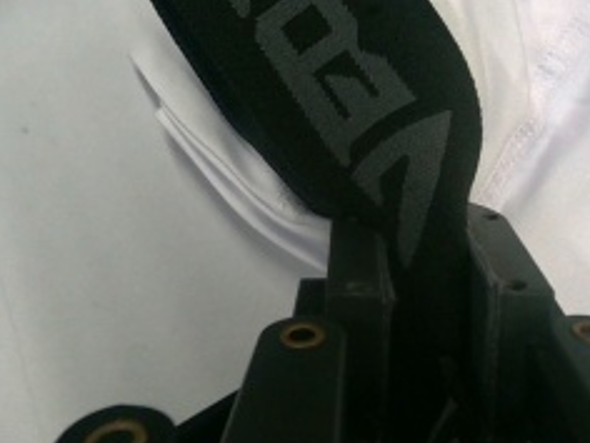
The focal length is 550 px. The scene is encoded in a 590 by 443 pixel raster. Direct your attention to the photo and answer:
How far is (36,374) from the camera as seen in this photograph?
0.131 m

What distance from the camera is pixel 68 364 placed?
130mm

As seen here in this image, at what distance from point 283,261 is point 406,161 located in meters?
0.047

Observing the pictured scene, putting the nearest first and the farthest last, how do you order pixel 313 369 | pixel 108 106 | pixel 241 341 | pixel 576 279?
pixel 313 369
pixel 576 279
pixel 241 341
pixel 108 106

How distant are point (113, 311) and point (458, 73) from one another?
9.3 cm

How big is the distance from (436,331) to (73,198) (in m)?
0.097

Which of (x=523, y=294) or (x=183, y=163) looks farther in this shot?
(x=183, y=163)

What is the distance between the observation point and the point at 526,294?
0.068 meters

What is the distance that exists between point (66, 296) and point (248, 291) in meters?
0.044

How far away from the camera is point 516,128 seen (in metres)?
0.109

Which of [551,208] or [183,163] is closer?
[551,208]

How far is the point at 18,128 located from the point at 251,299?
0.077 meters

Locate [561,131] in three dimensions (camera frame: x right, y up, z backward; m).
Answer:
(0.055, 0.019, -0.106)

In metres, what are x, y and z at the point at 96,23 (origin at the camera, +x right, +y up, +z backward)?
(-0.052, 0.052, -0.150)

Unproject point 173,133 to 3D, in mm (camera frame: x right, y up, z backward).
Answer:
(-29, 21, -137)

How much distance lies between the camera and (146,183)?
13.6 cm

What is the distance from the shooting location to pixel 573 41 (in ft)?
0.358

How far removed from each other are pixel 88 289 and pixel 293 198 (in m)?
0.054

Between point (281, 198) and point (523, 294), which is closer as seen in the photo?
point (523, 294)

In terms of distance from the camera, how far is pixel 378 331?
72 millimetres

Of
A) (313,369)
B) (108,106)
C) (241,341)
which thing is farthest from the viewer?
(108,106)

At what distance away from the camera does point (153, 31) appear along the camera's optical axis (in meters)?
0.146

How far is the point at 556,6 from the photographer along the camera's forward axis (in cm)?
11.2
